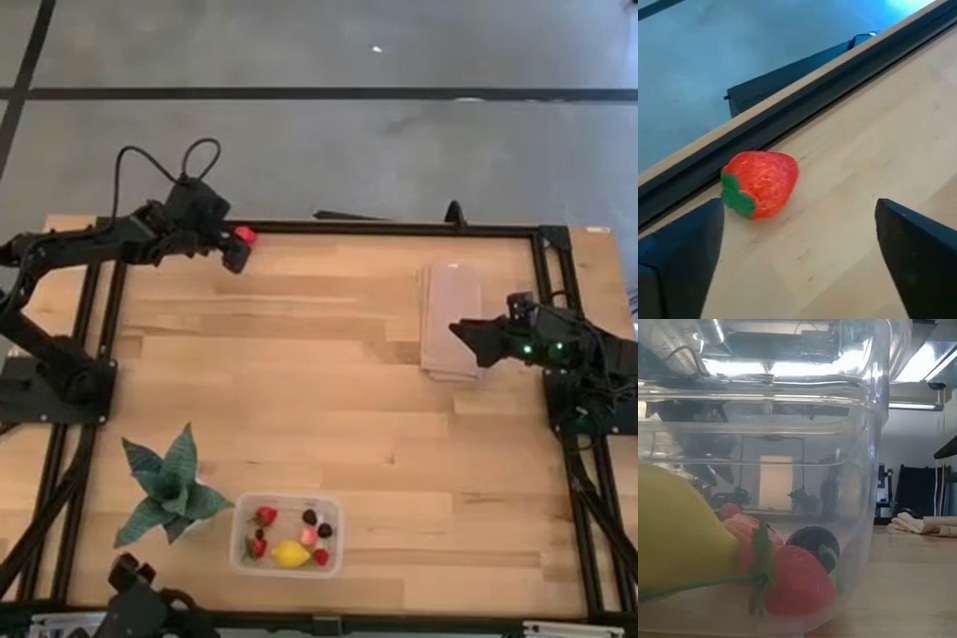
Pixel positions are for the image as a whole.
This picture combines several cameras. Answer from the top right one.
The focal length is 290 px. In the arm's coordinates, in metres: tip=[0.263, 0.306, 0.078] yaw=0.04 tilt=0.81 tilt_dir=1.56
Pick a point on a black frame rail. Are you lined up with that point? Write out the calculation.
Black frame rail: at (780, 115)
Where the gripper would land if lowered vertically: (782, 250)
Offset right in the picture ≈ -0.001 m
Offset up in the picture ≈ 0.095 m
Picture right, in the arm's axes = (cos(yaw), sin(yaw)) = (cos(0.04), sin(0.04)) = (0.999, 0.040)
Picture up, in the arm's axes = (-sin(yaw), cos(yaw)) = (-0.040, 0.999)
Move = offset right × picture right + offset up × picture up = -0.001 × (0.999, 0.040) + 0.095 × (-0.040, 0.999) = (-0.005, 0.095) m
Goal = tip + move = (0.263, 0.306) + (-0.005, 0.095) = (0.258, 0.401) m
Length of the move = √((-0.005)² + 0.095²) = 0.095 m
Lined up (within 0.02 m)? 0.095 ≥ 0.02, so no
